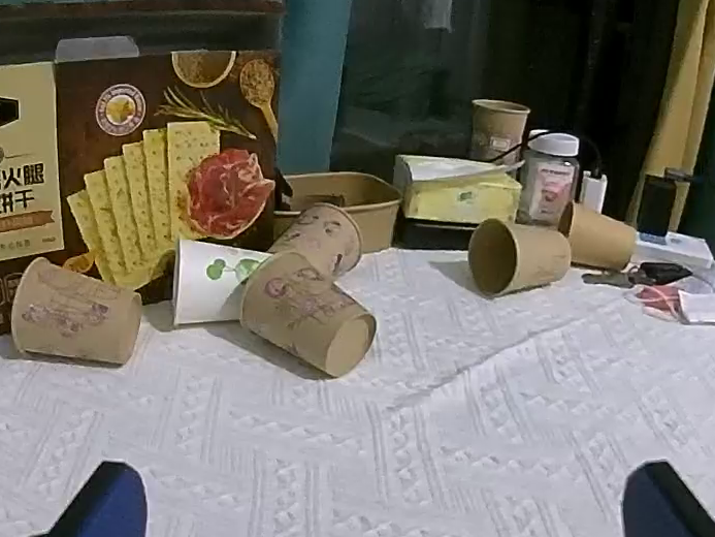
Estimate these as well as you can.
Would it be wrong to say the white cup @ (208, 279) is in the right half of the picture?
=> Yes.
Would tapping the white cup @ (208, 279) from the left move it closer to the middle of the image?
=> Yes.
